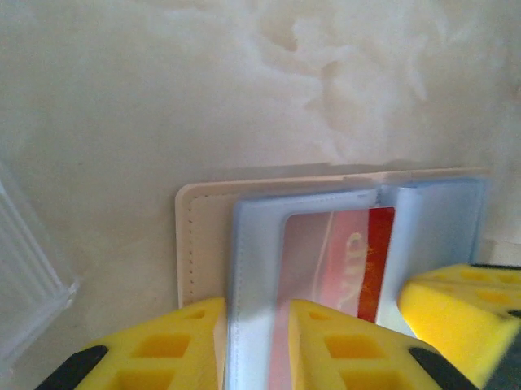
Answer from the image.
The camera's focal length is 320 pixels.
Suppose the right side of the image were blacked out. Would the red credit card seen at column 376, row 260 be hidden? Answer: yes
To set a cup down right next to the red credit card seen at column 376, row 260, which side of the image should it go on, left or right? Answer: right
